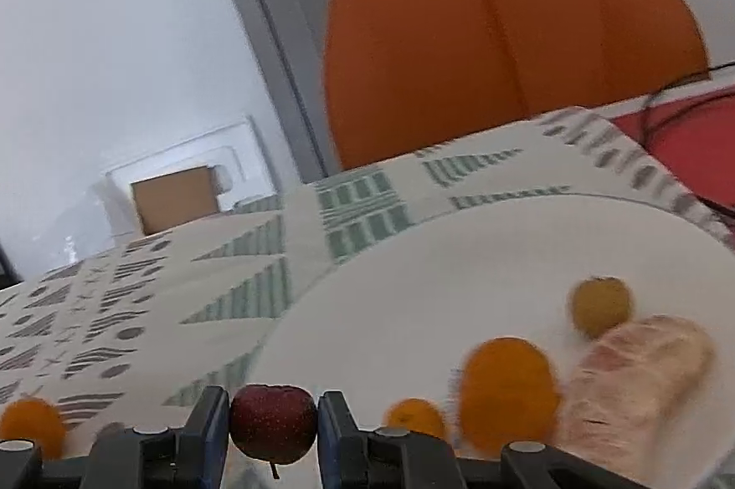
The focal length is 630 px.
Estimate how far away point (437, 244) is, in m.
0.305
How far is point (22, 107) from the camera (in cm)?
172.6
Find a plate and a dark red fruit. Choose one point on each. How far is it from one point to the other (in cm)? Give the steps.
Plate: pixel (428, 271), depth: about 30.0 cm
Dark red fruit: pixel (273, 423), depth: about 12.5 cm
Difference across the image: about 7.9 cm
Depth difference = 30.0 - 12.5 = 17.5 cm
Total distance = sqrt(difference across the image^2 + depth difference^2) = sqrt(7.9^2 + 17.5^2) = 19.2 cm
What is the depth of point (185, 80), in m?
1.676
